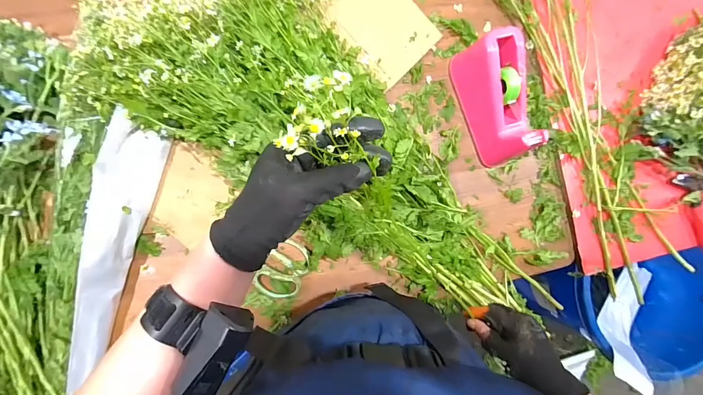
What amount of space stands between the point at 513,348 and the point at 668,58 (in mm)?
652

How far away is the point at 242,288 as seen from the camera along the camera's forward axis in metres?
0.309

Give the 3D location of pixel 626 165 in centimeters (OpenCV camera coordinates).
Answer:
(50.8, -5.9, 61.2)

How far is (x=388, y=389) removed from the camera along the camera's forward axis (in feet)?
0.694

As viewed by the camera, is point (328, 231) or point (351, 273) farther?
point (351, 273)

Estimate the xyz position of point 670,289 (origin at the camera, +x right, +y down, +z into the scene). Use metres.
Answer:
(1.070, 0.310, 1.110)

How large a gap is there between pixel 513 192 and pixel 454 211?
0.512 ft

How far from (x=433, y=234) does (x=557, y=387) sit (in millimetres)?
241

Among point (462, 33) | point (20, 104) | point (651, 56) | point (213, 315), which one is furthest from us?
point (651, 56)

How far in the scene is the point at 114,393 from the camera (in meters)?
0.253

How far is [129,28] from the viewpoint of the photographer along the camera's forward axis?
427mm

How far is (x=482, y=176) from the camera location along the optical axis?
598mm

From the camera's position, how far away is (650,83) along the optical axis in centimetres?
64.9

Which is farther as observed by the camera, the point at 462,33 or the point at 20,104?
the point at 462,33

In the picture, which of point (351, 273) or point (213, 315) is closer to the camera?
point (213, 315)

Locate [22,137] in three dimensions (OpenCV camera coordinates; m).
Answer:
(-0.422, -0.078, 0.425)

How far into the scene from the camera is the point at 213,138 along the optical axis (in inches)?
18.27

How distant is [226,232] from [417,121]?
1.353ft

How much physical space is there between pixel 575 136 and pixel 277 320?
0.608 metres

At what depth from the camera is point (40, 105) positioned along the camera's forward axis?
0.467 m

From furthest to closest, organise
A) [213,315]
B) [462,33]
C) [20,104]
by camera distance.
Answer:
[462,33] → [20,104] → [213,315]

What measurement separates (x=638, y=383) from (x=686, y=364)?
0.307m

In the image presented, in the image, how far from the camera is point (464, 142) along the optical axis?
59.9 cm
